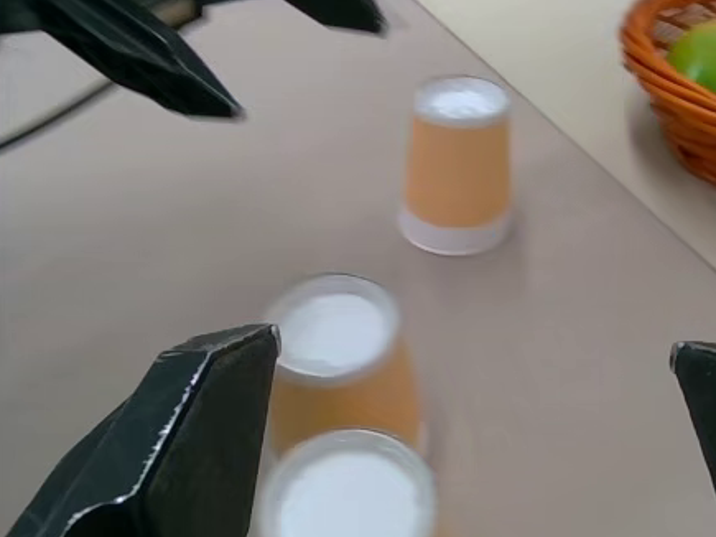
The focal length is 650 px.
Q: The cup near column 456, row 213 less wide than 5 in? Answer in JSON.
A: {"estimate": true}
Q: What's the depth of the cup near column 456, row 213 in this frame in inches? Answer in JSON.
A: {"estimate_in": 14.6}
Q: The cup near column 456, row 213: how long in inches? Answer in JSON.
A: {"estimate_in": 3.9}
